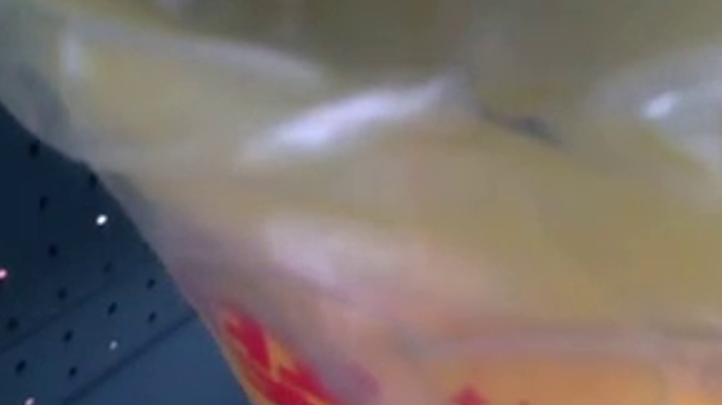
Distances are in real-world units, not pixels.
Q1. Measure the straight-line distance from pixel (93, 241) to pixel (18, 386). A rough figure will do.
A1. 7 centimetres or so.

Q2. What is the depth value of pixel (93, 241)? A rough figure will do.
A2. 38 centimetres.

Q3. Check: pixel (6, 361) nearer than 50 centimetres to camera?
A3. Yep.

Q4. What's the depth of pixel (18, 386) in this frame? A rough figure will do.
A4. It's 37 centimetres away.

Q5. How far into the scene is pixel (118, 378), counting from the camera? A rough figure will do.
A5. Looks like 41 centimetres.

